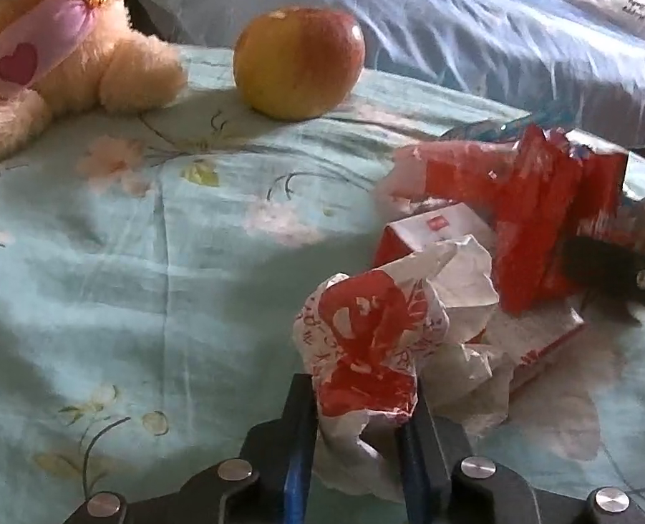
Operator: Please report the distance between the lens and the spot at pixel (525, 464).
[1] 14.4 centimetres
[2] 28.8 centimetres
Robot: 1
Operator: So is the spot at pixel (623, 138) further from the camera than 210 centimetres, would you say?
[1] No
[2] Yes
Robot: 1
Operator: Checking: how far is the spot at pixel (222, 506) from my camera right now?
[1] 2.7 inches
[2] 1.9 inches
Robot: 1
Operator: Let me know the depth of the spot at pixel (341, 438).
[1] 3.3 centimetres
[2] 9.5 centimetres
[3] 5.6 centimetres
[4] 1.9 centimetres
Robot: 2
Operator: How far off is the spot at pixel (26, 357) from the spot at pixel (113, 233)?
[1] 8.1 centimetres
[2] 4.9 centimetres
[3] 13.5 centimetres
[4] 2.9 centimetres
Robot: 1
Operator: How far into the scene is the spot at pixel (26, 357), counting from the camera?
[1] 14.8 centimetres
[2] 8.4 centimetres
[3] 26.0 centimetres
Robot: 1
